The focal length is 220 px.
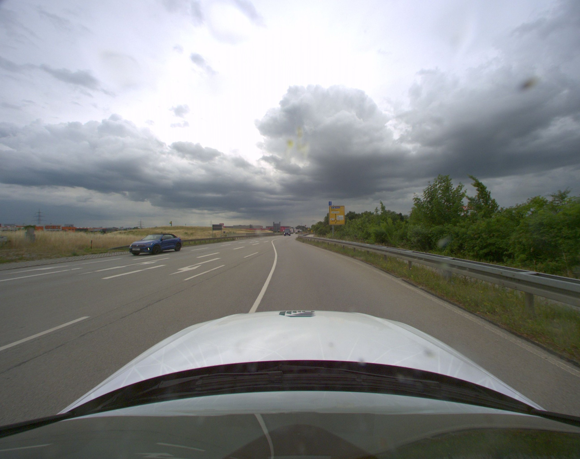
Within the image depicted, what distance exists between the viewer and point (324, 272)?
7.84m

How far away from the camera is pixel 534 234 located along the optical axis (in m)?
7.39

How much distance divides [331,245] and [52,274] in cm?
1615

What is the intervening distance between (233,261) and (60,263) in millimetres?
10311

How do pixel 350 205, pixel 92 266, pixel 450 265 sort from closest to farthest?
pixel 450 265
pixel 92 266
pixel 350 205

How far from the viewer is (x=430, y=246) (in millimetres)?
13600

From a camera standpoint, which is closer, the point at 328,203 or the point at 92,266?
the point at 92,266

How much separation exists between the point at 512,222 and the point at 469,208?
4434 millimetres

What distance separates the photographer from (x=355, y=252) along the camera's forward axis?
12.3 metres

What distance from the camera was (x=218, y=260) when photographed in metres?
11.6

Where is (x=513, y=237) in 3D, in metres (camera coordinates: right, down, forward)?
(8.17, 0.35, 8.07)

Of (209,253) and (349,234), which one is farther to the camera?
(349,234)

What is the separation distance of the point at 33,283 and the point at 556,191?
59.5ft

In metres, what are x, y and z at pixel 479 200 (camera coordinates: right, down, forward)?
(9.57, -1.43, 11.21)

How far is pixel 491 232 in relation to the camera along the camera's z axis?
914cm

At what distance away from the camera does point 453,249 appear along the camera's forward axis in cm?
1099

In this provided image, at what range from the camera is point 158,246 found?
16.4 m

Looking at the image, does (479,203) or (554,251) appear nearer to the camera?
(554,251)

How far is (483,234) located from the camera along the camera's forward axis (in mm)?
9301

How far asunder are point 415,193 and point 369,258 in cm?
695

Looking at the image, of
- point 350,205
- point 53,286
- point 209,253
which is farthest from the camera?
point 350,205

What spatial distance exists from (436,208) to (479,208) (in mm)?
1891

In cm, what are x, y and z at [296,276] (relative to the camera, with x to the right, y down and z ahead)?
(8, 159, 725)
